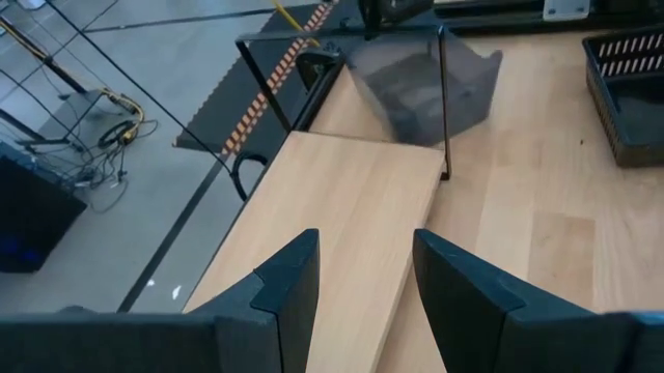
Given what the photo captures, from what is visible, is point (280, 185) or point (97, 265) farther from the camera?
point (97, 265)

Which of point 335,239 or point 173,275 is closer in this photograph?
point 335,239

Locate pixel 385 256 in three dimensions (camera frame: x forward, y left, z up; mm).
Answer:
(300, -45, -60)

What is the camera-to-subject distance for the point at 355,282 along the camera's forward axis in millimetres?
297

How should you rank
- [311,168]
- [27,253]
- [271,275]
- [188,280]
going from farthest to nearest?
[27,253] → [188,280] → [311,168] → [271,275]

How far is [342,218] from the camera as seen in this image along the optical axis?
334mm

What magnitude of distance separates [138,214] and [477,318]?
2.004 metres

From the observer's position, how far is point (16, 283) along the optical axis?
175.0 cm

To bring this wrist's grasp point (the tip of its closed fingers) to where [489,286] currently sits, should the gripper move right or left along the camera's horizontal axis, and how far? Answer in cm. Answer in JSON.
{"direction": "right", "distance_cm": 2.1}

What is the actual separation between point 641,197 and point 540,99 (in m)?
0.154

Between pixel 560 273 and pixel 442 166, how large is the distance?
0.137m

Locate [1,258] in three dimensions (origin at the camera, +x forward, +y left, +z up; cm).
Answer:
(168.1, 168.2, -34.8)

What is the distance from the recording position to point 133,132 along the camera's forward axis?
222.1 cm

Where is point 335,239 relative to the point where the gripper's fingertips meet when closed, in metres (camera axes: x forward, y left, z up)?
(0.215, 0.009, -0.029)

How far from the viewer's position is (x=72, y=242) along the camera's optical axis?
1.805 m

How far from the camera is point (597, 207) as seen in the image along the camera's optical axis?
12.16 inches

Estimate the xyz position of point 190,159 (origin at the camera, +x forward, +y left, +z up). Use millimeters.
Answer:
(1892, 816, 173)

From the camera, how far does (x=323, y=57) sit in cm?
53.1

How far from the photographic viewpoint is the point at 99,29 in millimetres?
3613

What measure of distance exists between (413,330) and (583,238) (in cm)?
17.3

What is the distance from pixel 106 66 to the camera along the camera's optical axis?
3043mm

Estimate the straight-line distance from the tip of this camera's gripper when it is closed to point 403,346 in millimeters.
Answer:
223

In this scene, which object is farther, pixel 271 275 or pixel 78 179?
pixel 78 179

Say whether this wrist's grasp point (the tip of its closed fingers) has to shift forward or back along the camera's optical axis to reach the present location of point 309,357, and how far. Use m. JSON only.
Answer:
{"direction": "forward", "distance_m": 0.165}

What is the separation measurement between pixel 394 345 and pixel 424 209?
0.123 metres

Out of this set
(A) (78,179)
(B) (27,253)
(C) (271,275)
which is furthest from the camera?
(A) (78,179)

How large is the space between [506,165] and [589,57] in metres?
0.142
